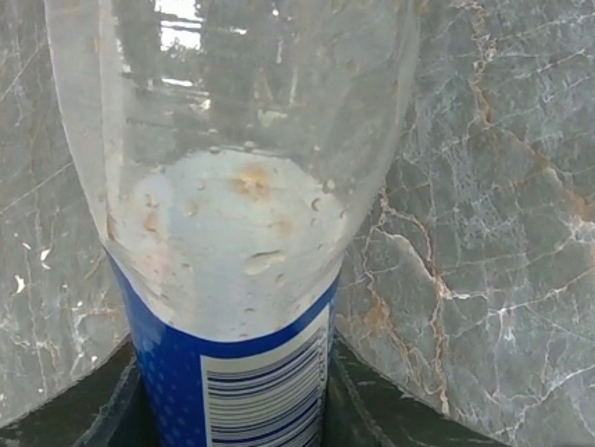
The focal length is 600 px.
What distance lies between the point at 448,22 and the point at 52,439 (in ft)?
0.731

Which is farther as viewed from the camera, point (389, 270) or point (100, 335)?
point (100, 335)

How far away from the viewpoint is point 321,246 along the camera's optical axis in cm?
8.4

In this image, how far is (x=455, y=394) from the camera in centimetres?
21.6

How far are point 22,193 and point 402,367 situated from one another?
248 millimetres

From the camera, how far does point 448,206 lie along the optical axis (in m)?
0.232

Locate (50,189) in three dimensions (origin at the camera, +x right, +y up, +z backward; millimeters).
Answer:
(-143, 20, -337)

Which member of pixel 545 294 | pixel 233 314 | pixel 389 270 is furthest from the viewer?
pixel 389 270

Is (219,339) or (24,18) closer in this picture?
(219,339)

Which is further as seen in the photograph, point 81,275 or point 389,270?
point 81,275

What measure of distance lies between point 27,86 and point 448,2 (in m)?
0.257

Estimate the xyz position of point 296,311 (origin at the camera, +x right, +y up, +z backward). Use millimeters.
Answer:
(0, -12, -84)

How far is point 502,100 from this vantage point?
0.231 meters

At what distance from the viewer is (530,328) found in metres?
0.210

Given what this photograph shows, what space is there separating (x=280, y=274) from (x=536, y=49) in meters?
0.187

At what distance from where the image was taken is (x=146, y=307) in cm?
8.4

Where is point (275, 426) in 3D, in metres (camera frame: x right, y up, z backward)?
(-0.004, -0.032, -0.093)

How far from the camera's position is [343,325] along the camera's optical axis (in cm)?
24.0

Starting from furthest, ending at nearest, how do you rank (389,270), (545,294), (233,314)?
(389,270)
(545,294)
(233,314)

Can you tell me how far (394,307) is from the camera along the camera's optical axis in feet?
0.764

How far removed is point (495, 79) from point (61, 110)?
9.48 inches

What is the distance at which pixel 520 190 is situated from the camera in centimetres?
22.1
